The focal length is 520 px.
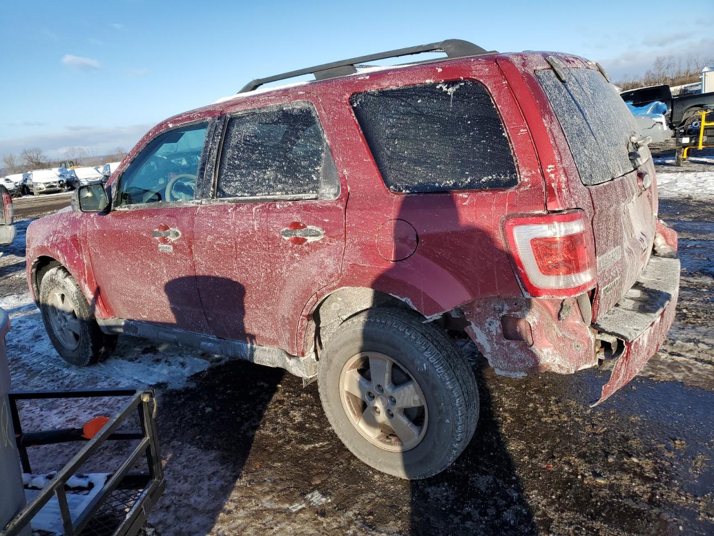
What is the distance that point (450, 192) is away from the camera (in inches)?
93.4

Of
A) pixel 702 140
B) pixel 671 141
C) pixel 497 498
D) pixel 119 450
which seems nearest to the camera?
pixel 497 498

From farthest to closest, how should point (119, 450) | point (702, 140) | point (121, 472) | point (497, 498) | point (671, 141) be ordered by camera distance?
point (671, 141), point (702, 140), point (119, 450), point (497, 498), point (121, 472)

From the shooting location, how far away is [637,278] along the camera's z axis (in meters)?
2.96

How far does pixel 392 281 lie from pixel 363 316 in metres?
0.28

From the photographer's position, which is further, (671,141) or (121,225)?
(671,141)

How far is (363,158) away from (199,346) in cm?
171

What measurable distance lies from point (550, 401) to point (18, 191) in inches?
1274

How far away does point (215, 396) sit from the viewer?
12.2 ft

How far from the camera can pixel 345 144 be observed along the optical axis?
8.70ft

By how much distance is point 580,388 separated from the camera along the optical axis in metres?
3.50

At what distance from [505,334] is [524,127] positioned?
926 millimetres

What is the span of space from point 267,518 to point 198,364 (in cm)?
206

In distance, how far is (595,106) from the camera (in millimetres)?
2701

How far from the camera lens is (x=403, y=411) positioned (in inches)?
104

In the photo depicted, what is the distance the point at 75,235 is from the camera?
3980 mm

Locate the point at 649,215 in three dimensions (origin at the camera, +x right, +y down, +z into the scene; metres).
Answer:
(1.76, -0.31, 3.13)

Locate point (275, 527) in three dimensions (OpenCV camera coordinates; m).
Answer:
(-0.38, 1.21, 2.42)

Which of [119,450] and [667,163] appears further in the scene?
[667,163]

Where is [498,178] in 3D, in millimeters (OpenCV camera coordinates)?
(619, -392, 2273)

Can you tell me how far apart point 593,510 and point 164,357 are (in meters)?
3.53

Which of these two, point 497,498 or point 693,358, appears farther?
point 693,358

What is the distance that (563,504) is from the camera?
244 centimetres
